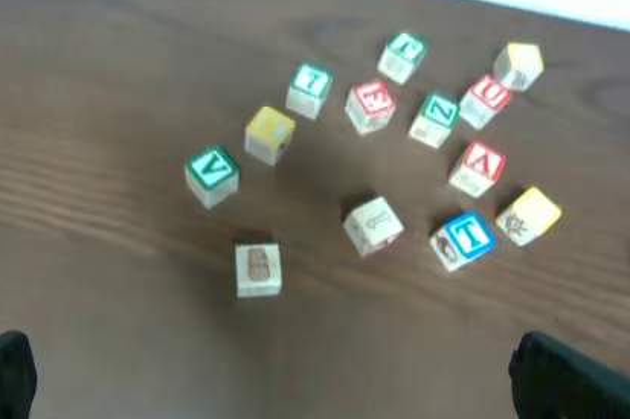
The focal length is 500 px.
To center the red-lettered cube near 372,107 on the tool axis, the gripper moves 87 millimeters right and 51 millimeters down.
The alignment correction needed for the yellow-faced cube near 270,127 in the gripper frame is 2 millimeters right and 59 millimeters down.
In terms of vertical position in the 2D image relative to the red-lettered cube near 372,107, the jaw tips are further down.
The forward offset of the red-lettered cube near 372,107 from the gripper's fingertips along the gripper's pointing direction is 331 millimeters.
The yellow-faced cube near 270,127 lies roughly 311 millimeters from the fingertips.
